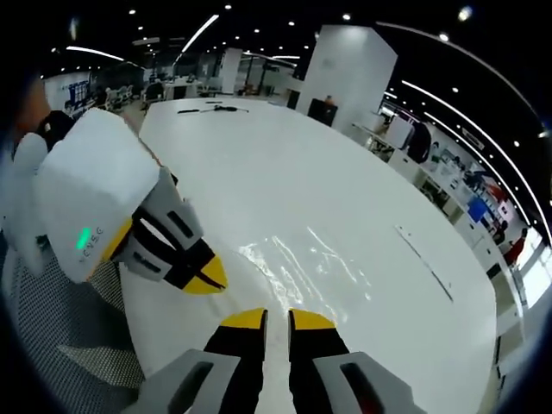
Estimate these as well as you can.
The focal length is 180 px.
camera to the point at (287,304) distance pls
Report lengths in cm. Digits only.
21.5

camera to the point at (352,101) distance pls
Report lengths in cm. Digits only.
192.1

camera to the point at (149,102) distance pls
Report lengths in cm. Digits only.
290.2

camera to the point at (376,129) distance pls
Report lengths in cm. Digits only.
189.2

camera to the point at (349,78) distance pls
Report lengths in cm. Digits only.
169.2

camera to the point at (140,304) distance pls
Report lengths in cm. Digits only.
15.5

